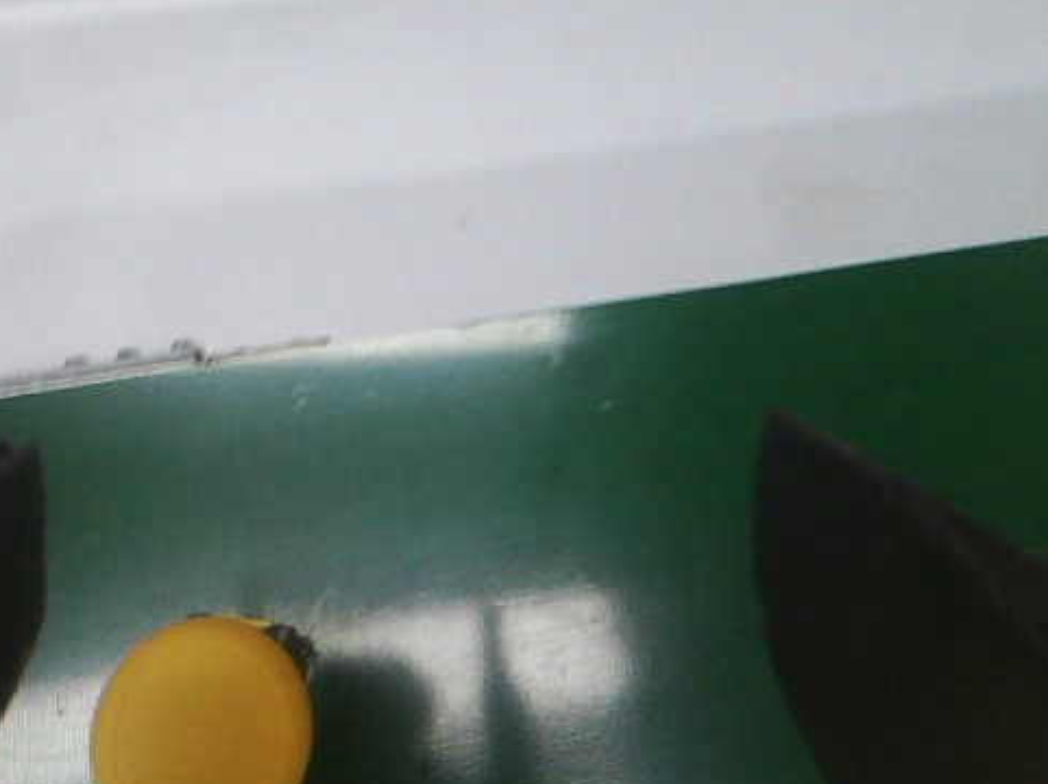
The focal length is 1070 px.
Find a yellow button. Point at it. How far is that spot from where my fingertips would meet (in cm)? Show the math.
Where the fingertips would meet: at (394, 570), depth ≈ 11.6 cm
Yellow button: at (205, 721), depth ≈ 14.9 cm
Ahead = object depth − fingertip depth = 14.9 − 11.6 = 3.3 cm
Right of the fingertips ≈ -2.6 cm
Down from the fingertips ≈ 3.0 cm
Distance = √(ahead² + right² + down²) = √(3.3² + (-2.6)² + 3.0²) = 5.2 cm
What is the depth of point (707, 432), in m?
0.279
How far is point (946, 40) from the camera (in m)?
0.400
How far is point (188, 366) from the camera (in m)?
0.280
